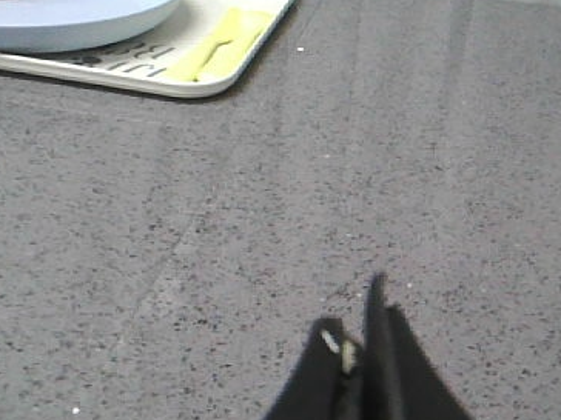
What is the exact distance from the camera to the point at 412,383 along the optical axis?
0.090 m

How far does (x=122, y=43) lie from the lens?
0.574m

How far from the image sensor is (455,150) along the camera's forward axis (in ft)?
1.529

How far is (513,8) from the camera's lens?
28.13 inches

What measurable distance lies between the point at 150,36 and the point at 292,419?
0.541 m

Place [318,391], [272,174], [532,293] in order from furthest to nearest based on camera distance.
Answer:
[272,174] > [532,293] > [318,391]

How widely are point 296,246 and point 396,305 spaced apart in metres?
0.061

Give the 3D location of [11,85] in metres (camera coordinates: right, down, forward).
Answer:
(-0.173, -0.082, 0.508)

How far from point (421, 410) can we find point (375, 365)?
1.2 centimetres

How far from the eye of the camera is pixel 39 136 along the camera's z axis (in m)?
0.452

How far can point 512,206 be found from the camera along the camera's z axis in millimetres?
415

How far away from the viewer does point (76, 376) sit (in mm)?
303

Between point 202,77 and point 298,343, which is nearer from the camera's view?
point 298,343

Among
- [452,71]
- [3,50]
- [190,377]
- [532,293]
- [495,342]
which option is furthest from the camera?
[452,71]

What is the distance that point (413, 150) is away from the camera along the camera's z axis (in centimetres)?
46.4

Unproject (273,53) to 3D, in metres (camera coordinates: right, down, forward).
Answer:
(-0.005, -0.122, 0.584)

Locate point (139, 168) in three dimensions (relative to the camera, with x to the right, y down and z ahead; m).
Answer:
(-0.078, -0.023, 0.429)

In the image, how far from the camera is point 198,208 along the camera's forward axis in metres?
0.400

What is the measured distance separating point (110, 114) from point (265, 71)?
0.417 feet

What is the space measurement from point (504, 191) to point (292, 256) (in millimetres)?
140

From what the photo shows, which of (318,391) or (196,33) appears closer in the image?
(318,391)

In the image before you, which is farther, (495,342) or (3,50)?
(3,50)
